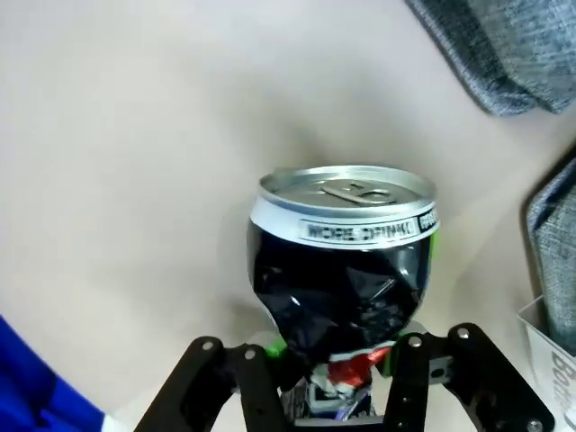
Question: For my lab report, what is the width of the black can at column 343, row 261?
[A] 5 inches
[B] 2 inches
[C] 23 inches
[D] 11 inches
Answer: B

